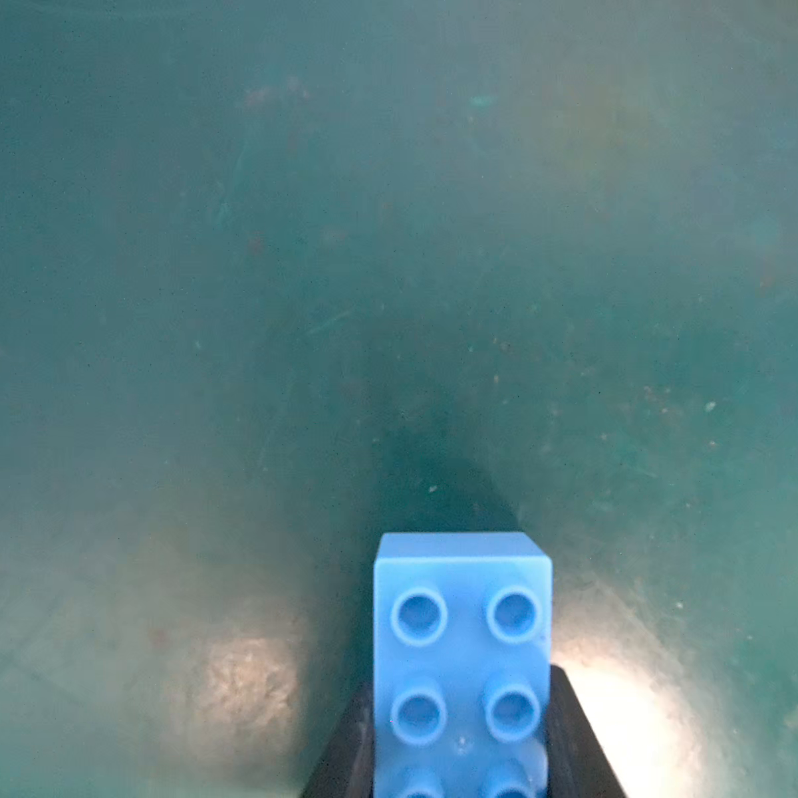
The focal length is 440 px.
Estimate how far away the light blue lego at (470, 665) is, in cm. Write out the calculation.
Physical size: about 3.2 cm
Edge pixels: (374, 665), (548, 665)
Apparent size = 548 - 374 = 174 px
Depth = focal length * physical size / apparent size = 440 * 3.2 / 174 = 8.1 cm
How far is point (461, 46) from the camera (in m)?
0.09
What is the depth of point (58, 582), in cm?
9.4
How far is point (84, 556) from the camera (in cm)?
9.4
